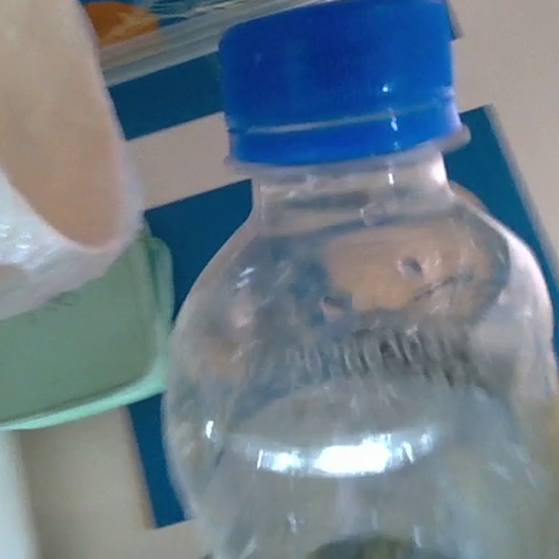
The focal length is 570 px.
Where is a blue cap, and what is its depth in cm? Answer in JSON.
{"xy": [342, 81], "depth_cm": 8.0}
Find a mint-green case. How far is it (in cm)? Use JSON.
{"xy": [81, 357], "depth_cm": 62.9}
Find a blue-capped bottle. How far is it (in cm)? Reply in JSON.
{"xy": [407, 296], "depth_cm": 7.7}
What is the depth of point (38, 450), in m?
0.746
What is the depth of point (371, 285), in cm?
7.8
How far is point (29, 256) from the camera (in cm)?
23.9
